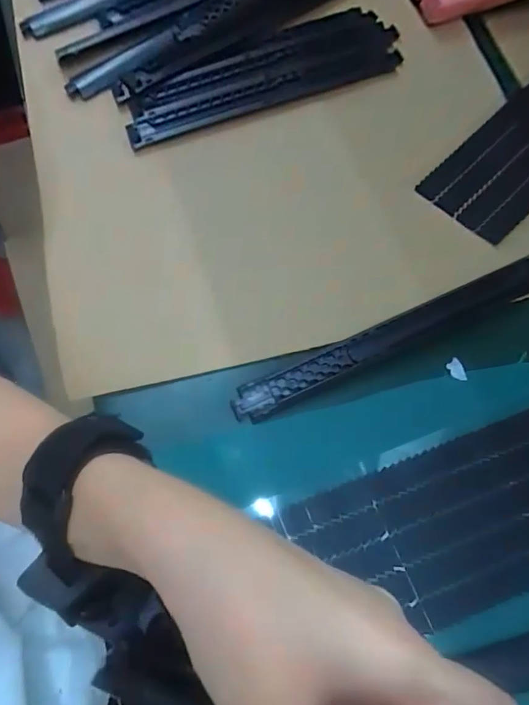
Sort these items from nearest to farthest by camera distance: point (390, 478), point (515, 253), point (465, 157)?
point (390, 478)
point (515, 253)
point (465, 157)

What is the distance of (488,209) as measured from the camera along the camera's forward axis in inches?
15.41

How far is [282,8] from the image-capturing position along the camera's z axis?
18.73 inches

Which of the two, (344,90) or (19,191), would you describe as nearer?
(344,90)

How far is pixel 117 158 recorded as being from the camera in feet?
1.36

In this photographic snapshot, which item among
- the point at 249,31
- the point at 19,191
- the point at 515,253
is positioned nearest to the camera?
the point at 515,253

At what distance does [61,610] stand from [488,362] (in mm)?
300

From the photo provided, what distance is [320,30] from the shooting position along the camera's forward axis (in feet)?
1.51

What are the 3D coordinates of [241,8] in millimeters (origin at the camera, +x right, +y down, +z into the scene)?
(-22, -298, 469)

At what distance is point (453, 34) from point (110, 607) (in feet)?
1.70

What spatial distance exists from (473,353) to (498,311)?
3.7 centimetres

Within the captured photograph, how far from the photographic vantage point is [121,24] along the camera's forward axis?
0.46 metres

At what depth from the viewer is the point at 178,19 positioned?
457mm

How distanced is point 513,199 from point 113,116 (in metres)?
0.33

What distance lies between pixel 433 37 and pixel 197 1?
20.8cm

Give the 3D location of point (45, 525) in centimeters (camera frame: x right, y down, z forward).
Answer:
(-8.5, 6.7, 17.7)

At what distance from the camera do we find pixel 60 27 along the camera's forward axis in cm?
47.2

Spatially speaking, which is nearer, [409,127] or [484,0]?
[409,127]

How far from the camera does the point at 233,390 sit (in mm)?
328

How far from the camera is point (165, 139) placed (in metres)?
0.42

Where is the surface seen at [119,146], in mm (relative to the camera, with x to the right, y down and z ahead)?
(-119, -164, 412)

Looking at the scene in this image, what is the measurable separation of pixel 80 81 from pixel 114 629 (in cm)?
43.1
